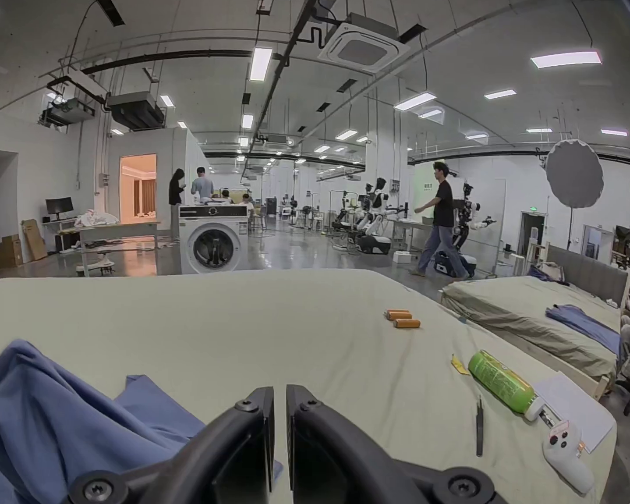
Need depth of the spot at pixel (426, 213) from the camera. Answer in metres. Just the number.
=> 5.23
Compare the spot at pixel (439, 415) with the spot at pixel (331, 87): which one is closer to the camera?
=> spot at pixel (439, 415)
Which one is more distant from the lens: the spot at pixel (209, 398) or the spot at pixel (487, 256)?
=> spot at pixel (487, 256)
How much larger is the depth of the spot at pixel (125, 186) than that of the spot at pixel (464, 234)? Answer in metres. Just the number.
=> 1.97
